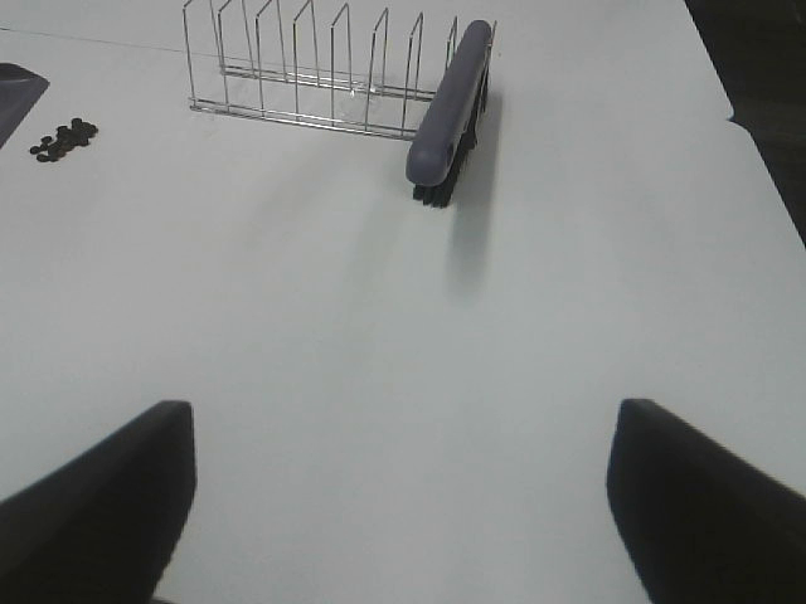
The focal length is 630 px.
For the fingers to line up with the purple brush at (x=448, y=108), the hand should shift 41 mm right.
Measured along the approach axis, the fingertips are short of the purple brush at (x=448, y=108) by 366 mm.
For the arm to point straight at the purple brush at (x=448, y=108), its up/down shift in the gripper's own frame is 26 mm up.
